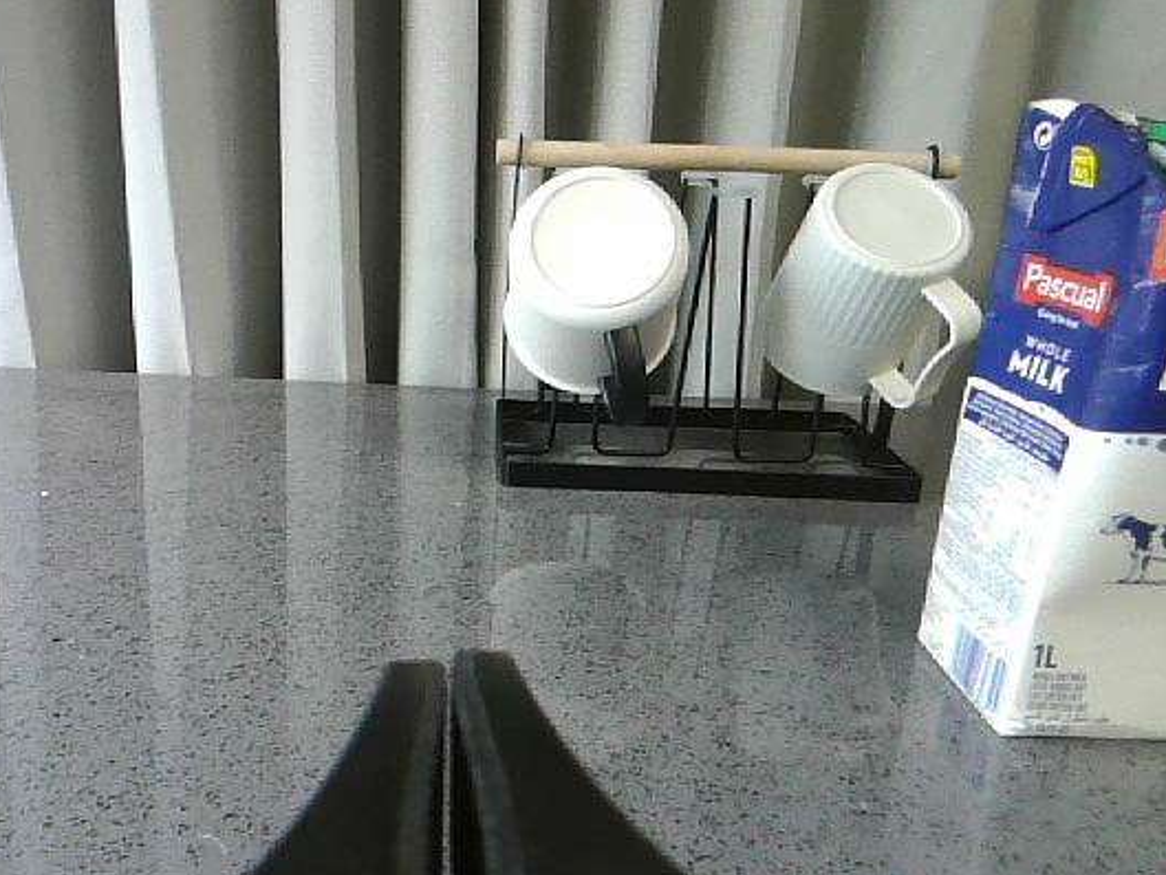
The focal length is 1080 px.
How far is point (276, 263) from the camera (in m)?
0.788
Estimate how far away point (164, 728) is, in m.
0.352
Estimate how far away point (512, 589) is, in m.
0.459
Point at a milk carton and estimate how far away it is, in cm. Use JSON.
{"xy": [1048, 616], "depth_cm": 34.9}
